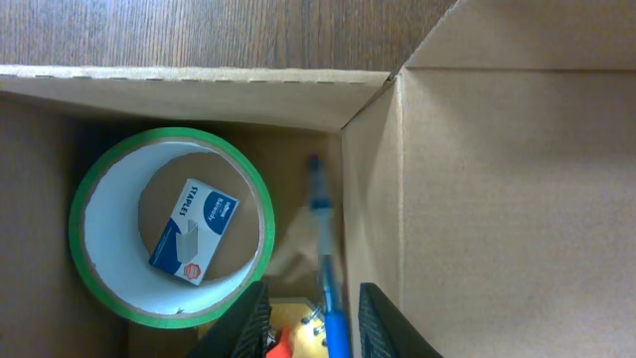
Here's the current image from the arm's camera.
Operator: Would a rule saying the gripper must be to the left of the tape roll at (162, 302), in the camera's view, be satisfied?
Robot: no
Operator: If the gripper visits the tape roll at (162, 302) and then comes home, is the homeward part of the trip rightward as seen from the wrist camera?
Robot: yes
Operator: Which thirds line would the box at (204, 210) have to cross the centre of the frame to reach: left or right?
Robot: right
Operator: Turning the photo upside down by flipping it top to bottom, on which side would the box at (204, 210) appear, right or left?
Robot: left
